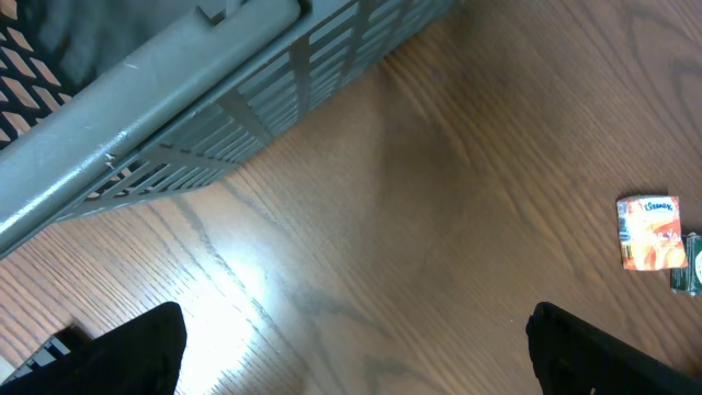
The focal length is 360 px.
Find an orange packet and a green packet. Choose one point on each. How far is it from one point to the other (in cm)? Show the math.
Orange packet: pixel (649, 213), depth ≈ 35.5 cm
Green packet: pixel (686, 278), depth ≈ 37.0 cm
Difference across the image ≈ 8.5 cm
Depth difference = 37.0 - 35.5 = 1.5 cm
Total distance = √(difference across the image² + depth difference²) = √(8.5² + 1.5²) = 8.6 cm
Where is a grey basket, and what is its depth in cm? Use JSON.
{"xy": [205, 93], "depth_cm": 12.4}
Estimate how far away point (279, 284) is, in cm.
34.9
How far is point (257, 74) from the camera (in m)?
0.135
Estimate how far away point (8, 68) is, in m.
0.273
